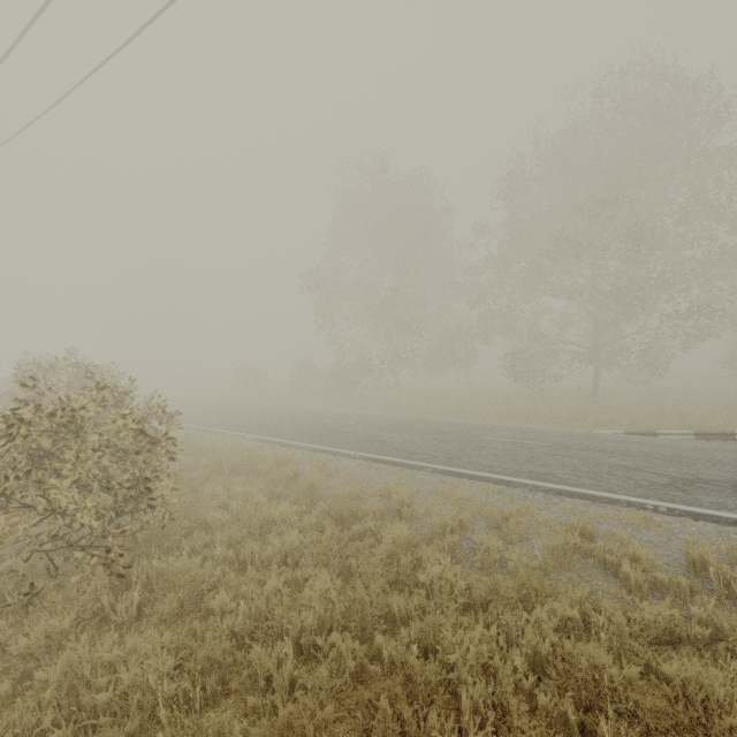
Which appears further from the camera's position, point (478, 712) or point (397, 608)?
point (397, 608)

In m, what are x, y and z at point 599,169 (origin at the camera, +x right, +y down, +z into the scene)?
(13.63, -11.72, 21.75)

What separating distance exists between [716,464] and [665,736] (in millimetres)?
9079

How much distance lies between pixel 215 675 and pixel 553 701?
3.18m

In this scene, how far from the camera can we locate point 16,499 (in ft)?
16.2

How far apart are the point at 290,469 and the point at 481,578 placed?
5.65 metres

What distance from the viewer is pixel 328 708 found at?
111 inches

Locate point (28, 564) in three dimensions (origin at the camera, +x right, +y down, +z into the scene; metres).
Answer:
(-4.75, 2.74, 5.14)

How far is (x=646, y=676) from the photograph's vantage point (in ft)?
11.2

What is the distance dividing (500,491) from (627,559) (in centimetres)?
311

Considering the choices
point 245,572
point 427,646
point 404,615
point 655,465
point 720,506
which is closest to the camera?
point 427,646

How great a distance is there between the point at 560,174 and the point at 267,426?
2276 cm

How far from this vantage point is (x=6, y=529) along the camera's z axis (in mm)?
4645

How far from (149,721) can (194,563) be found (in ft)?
6.28

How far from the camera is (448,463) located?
1020cm

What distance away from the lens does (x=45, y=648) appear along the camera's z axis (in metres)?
4.06

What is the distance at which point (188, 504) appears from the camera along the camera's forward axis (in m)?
7.03

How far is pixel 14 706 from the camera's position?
141 inches

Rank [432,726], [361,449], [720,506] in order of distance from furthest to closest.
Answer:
1. [361,449]
2. [720,506]
3. [432,726]

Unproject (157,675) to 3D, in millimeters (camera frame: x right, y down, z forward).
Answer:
(-1886, 2739, 3289)

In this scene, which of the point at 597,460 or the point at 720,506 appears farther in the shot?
the point at 597,460

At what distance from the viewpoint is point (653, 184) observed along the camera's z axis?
21.3 meters

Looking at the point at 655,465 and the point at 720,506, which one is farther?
the point at 655,465
